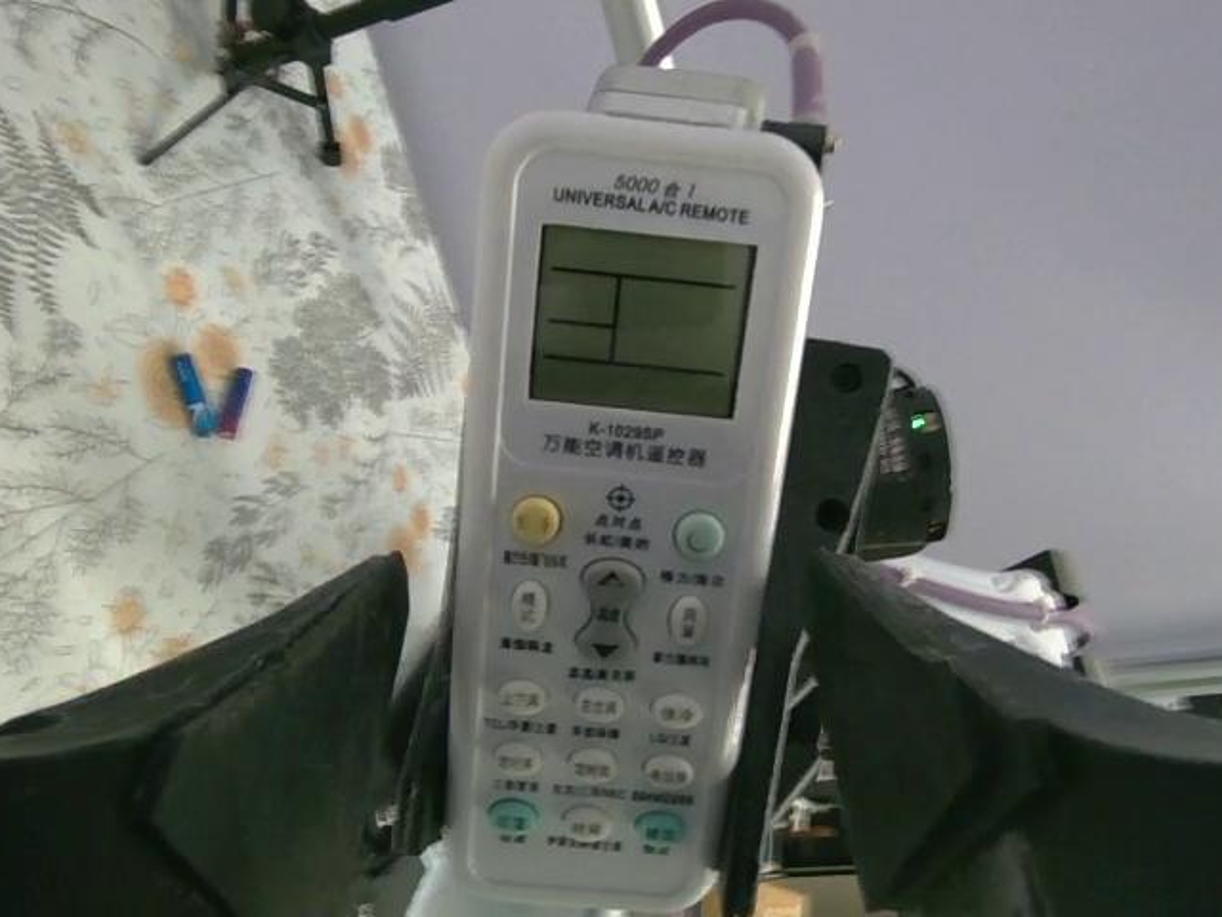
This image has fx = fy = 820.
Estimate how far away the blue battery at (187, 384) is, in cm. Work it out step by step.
True span ≈ 4.3 cm
Opposite edges: (176, 355), (208, 434)
Span in the image = √((208 - 176)² + (434 - 355)²) = 85 px
Distance = focal length · true span / span in the image = 820 · 4.3 / 85 = 41.5 cm
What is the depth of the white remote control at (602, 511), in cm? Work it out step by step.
True span ≈ 4.8 cm
Opposite edges: (461, 497), (772, 530)
Span in the image = √((772 - 461)² + (530 - 497)²) = 313 px
Distance = focal length · true span / span in the image = 820 · 4.8 / 313 = 12.6 cm
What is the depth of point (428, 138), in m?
0.732
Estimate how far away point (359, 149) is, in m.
0.640
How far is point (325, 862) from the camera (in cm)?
10.5
